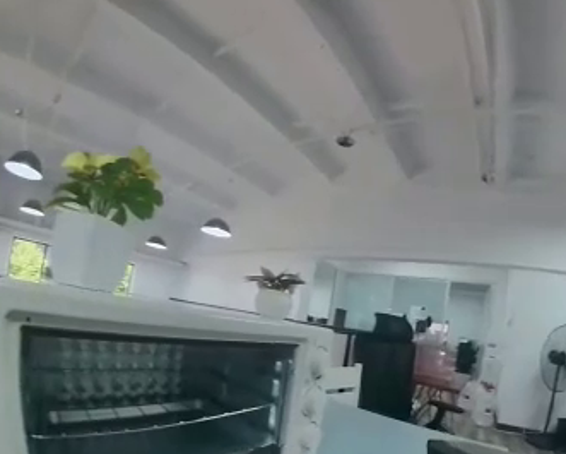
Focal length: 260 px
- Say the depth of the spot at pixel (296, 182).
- 5143 mm
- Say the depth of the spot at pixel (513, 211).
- 2716 mm
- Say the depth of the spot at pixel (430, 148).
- 3286 mm
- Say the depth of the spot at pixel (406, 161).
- 3641 mm
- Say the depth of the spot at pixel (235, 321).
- 265 mm
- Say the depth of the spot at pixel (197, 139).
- 4249 mm
